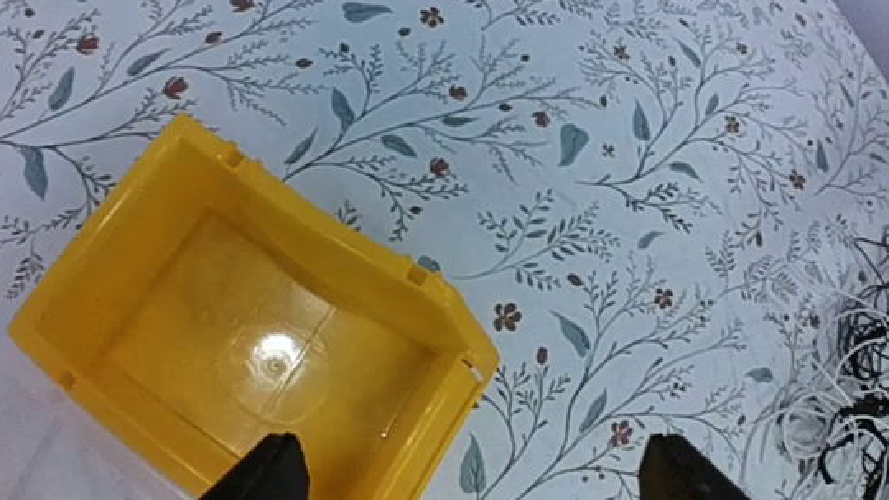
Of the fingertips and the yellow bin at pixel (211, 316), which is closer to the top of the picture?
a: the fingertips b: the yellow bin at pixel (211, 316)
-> b
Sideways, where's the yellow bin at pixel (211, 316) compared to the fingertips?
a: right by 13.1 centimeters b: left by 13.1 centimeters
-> b
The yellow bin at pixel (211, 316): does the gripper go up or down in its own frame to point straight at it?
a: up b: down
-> b
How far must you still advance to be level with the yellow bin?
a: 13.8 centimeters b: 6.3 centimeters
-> a
